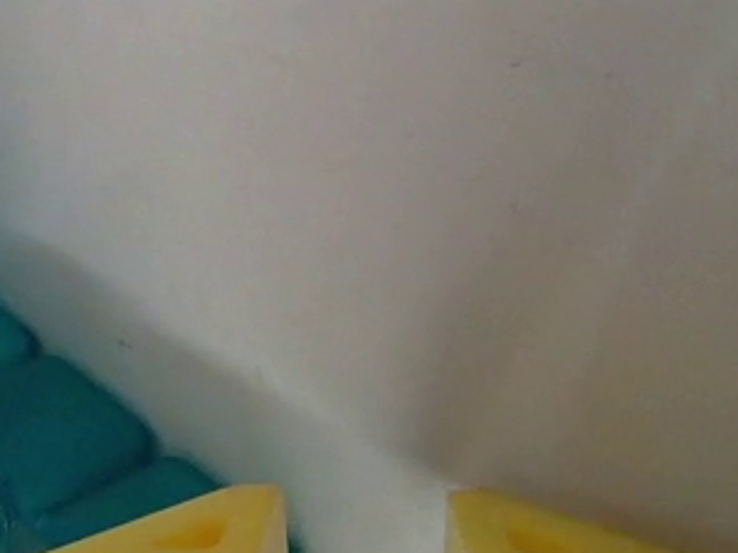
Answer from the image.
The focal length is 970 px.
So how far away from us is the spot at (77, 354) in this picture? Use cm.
Maybe 14.0 centimeters.
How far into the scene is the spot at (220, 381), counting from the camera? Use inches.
The camera is 4.7 inches from the spot at (220, 381).
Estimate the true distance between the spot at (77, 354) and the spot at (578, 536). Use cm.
~8.4 centimeters
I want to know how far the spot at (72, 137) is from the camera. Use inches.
The camera is 4.9 inches from the spot at (72, 137).
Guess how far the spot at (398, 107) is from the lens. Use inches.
3.4 inches.
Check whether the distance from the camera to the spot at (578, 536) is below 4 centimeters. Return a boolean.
false
